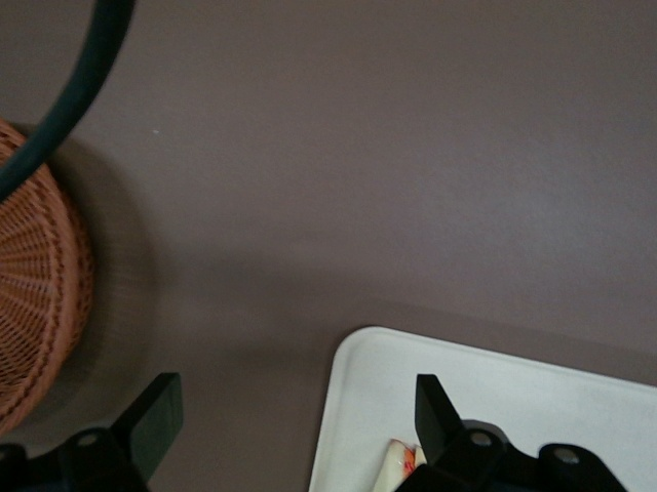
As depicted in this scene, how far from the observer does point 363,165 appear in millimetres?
311

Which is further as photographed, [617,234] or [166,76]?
[166,76]

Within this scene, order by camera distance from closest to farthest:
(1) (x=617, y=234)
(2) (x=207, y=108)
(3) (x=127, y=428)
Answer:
(3) (x=127, y=428) → (1) (x=617, y=234) → (2) (x=207, y=108)

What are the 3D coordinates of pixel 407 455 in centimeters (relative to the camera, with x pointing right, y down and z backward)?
(6.0, 16.1, -31.2)

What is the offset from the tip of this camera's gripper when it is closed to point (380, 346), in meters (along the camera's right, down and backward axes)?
(0.050, 0.022, -0.147)

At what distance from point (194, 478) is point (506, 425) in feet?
0.87

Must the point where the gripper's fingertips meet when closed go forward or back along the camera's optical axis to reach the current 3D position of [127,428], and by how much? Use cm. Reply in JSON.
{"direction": "back", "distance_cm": 5.1}

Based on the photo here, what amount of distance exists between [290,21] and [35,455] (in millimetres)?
445

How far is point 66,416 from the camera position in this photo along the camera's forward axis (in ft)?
1.18

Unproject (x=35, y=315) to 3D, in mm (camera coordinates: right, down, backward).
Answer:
(-256, 55, -343)

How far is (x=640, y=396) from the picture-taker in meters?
0.28

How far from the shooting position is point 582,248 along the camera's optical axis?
28.8 cm

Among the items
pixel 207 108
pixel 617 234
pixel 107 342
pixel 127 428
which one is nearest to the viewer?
pixel 127 428

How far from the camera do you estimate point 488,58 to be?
0.29 meters

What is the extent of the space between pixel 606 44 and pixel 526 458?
0.30m

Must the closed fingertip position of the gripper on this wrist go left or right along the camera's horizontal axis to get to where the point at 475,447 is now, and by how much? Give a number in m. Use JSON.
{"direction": "right", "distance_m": 0.049}

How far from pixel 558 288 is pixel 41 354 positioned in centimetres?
38.8

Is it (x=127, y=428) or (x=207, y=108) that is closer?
(x=127, y=428)

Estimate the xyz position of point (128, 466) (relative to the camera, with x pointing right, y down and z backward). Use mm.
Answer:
(-45, 48, -88)

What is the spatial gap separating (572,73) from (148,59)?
0.34m

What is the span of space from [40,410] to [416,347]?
0.34 meters

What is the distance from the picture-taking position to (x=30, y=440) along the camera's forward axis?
0.37m

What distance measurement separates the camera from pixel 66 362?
0.36 meters

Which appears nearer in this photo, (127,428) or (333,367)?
(127,428)

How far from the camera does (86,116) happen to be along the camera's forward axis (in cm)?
34.6

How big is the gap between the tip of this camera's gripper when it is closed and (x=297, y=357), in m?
0.17

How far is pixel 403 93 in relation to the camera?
30.4 centimetres
